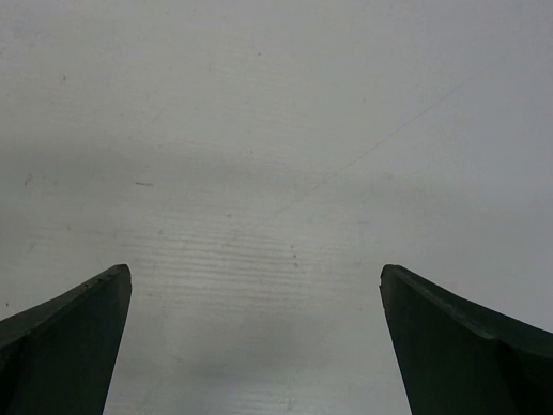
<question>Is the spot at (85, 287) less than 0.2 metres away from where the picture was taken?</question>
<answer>yes</answer>
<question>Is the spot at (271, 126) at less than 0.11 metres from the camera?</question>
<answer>no</answer>
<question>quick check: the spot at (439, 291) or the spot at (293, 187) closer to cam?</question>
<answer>That would be the spot at (439, 291).</answer>
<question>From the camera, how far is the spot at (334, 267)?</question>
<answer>It's 0.245 metres away.</answer>
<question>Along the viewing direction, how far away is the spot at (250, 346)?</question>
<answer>Approximately 0.224 metres.</answer>
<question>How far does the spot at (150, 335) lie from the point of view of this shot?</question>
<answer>0.216 metres or so.</answer>
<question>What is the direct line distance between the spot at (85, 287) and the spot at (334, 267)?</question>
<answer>roughly 0.155 metres</answer>
